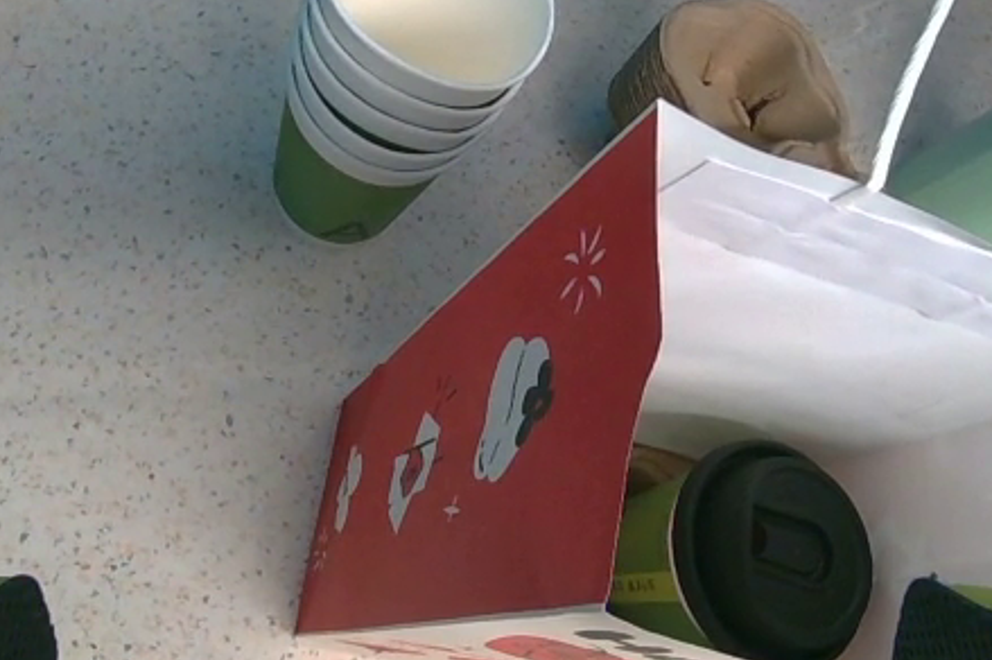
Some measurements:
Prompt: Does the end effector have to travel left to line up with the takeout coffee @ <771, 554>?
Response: No

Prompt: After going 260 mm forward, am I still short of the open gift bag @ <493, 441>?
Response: No

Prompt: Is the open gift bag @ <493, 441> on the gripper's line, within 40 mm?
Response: No

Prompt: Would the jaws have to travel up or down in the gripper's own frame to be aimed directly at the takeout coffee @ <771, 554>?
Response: It's down in the gripper's frame.

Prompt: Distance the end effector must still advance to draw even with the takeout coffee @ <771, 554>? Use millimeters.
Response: 185 mm along the approach axis.

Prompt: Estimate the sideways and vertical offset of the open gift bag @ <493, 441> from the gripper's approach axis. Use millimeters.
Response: Move 5 mm to the right and 62 mm down.

